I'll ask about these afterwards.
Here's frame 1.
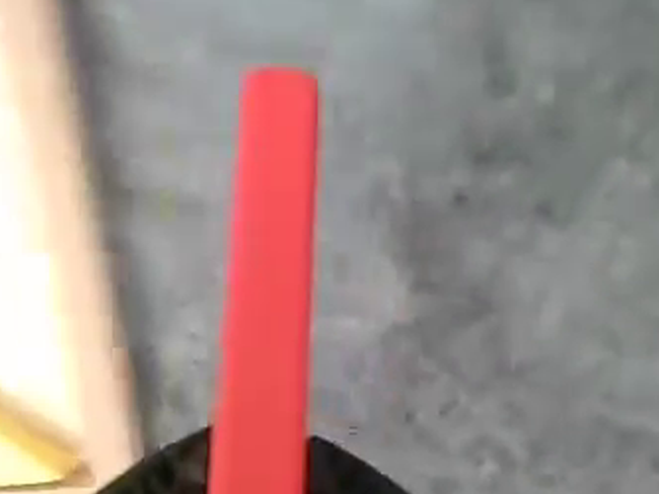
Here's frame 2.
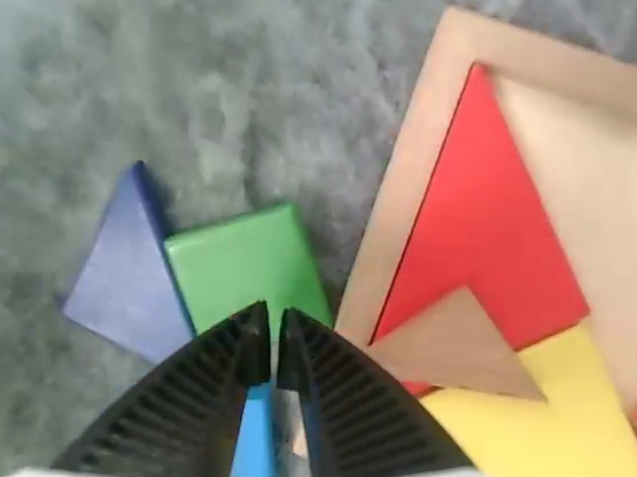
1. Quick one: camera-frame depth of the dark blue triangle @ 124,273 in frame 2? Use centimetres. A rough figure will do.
14 cm
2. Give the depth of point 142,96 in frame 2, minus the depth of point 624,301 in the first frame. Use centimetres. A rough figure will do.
-4 cm
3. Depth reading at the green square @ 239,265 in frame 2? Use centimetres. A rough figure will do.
13 cm
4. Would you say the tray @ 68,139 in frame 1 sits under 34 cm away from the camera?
Yes
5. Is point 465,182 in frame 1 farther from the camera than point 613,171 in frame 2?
Yes
